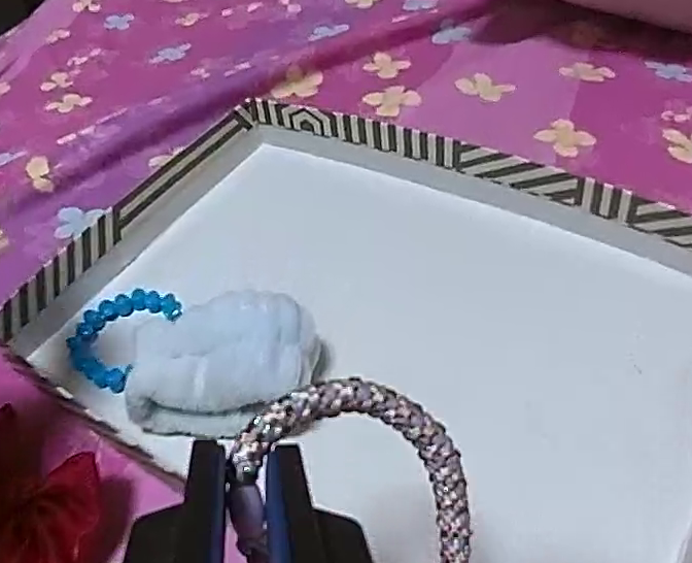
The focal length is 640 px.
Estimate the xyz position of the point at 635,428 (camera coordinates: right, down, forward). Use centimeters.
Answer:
(12.5, 6.0, 24.3)

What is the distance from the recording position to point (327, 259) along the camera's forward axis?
0.332m

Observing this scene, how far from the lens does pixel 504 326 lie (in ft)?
0.949

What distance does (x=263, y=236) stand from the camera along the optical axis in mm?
353

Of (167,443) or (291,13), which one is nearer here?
(167,443)

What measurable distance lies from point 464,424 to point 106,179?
305 millimetres

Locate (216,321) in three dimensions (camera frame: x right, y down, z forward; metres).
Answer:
(-0.053, 0.016, 0.254)

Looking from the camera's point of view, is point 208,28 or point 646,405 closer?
point 646,405

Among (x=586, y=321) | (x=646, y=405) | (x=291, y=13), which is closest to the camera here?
(x=646, y=405)

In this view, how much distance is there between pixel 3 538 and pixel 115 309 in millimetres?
138

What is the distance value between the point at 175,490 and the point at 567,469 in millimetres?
160

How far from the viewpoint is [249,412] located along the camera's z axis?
25.0cm

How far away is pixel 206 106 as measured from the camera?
449 millimetres

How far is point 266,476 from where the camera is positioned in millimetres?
114

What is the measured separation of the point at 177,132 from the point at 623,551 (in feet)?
1.283

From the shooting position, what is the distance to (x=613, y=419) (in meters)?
0.247

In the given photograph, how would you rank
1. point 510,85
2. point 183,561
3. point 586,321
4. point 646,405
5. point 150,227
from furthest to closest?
point 510,85 → point 150,227 → point 586,321 → point 646,405 → point 183,561

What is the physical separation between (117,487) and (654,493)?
8.82 inches

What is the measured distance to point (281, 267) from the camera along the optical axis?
332mm

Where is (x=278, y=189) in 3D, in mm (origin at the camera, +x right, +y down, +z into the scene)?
(-41, -56, 382)

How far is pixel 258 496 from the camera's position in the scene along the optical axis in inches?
4.67

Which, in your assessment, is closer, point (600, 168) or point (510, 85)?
point (600, 168)

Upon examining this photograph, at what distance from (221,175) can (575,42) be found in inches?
12.92
